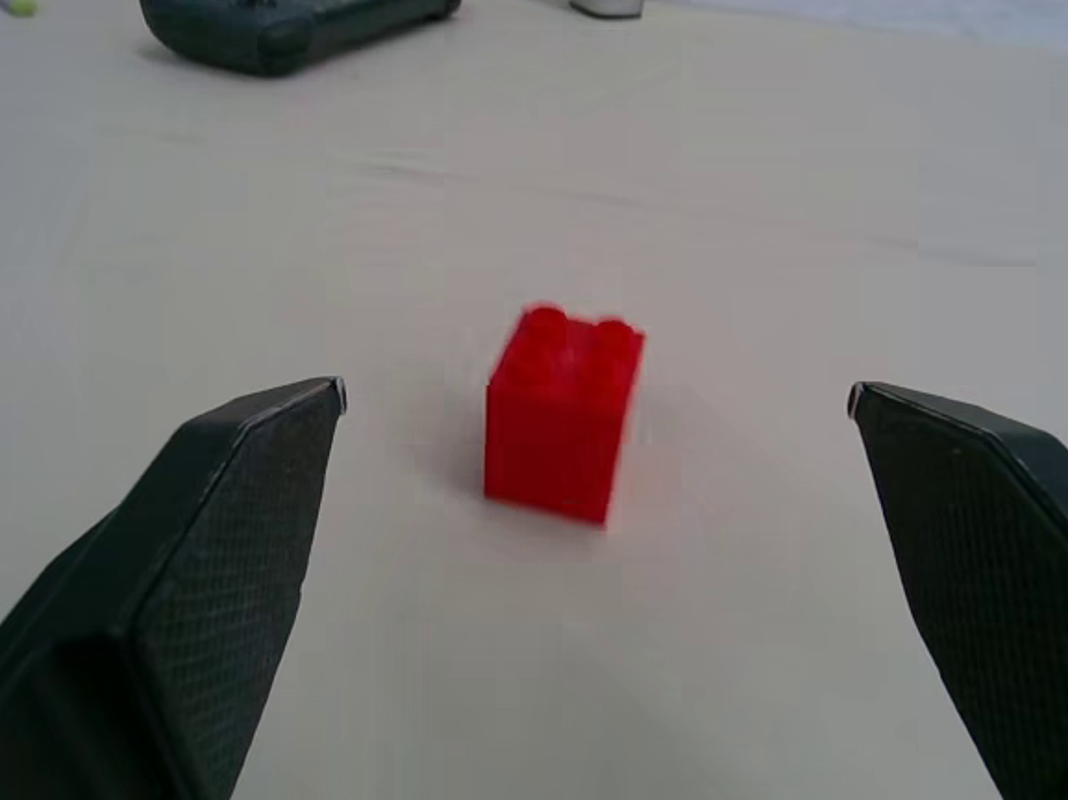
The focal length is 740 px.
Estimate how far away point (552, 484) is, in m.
0.169
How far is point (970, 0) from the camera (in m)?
0.677
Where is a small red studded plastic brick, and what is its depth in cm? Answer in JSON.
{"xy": [559, 387], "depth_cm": 16.0}
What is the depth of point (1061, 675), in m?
0.061
